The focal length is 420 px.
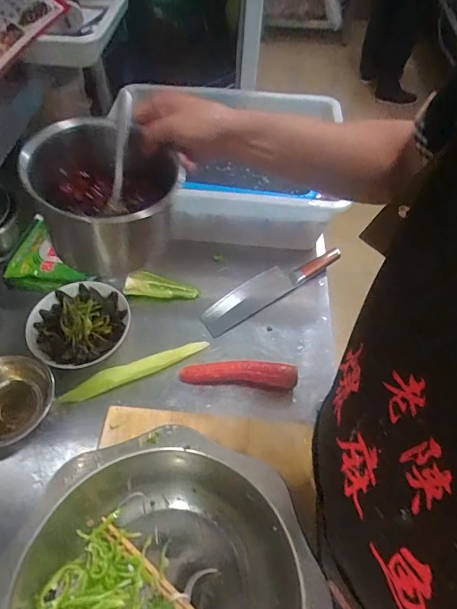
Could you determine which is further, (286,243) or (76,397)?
(286,243)

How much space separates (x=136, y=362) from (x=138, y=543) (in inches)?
10.56

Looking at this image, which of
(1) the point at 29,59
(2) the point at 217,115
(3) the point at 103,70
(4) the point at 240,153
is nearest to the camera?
(2) the point at 217,115

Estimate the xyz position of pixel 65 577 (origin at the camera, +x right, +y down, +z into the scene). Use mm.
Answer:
(-192, 322, 492)

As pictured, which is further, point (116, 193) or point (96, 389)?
point (96, 389)

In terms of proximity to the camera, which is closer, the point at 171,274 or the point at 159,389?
the point at 159,389

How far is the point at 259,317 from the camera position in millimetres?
779

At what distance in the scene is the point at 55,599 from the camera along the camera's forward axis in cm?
47.1

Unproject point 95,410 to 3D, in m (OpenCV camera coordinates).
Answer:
(-0.215, 0.173, 0.678)

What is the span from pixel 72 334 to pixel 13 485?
0.816ft

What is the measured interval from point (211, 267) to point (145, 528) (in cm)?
50.4

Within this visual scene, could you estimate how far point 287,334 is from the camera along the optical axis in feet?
2.476

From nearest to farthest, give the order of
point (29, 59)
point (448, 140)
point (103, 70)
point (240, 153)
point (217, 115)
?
point (448, 140), point (217, 115), point (240, 153), point (29, 59), point (103, 70)

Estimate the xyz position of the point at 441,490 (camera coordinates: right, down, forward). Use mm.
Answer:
(111, 97, 218)

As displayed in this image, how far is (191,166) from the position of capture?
0.478 meters

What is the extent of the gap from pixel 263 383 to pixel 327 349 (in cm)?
13.5

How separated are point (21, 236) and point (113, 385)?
0.380m

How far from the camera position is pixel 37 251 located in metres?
0.832

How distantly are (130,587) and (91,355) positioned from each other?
0.341 metres

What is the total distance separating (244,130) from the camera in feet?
1.545

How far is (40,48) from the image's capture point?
0.609 metres

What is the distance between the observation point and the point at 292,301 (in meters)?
0.802

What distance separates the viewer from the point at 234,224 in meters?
0.818
